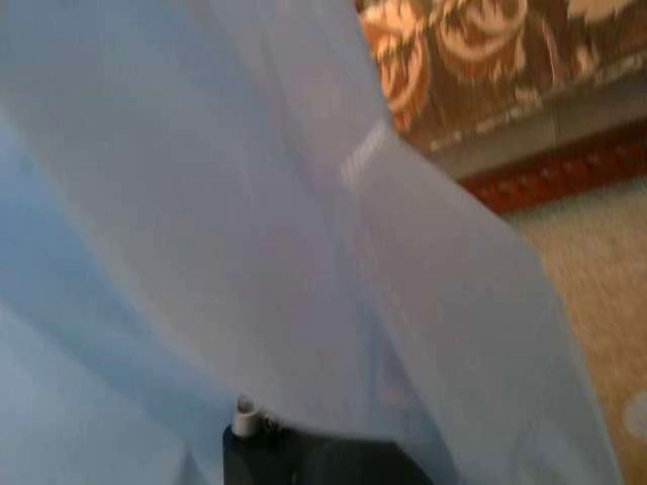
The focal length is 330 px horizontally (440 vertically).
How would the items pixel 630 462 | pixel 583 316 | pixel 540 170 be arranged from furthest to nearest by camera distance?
1. pixel 540 170
2. pixel 583 316
3. pixel 630 462

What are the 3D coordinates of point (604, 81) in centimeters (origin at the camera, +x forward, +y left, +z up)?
(50.6, -43.1, 19.5)

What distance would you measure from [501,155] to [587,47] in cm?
20.7

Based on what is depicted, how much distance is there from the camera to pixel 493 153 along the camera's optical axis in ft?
2.230

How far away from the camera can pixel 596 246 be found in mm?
646

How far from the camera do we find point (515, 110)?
1.817 ft

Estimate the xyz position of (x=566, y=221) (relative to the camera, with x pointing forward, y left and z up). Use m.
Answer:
(0.720, -0.530, 0.044)

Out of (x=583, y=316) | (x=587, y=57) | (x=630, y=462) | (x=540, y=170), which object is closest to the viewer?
(x=630, y=462)

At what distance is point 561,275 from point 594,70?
0.291 m

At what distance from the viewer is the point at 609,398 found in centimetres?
48.1

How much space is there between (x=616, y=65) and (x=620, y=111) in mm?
140

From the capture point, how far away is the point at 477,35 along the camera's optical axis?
535 millimetres

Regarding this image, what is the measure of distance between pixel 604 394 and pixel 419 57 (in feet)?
1.625

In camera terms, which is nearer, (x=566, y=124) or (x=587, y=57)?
(x=587, y=57)

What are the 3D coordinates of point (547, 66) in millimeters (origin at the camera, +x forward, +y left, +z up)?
(513, -348, 216)

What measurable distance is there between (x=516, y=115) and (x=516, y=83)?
4.3cm

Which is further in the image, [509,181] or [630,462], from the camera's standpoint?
[509,181]

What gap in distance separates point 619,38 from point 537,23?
0.108 meters

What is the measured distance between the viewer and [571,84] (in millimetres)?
513

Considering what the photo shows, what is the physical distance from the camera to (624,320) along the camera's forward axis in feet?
1.766

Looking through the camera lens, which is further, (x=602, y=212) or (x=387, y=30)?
(x=602, y=212)

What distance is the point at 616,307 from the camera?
556 mm

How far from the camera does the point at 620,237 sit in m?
0.632
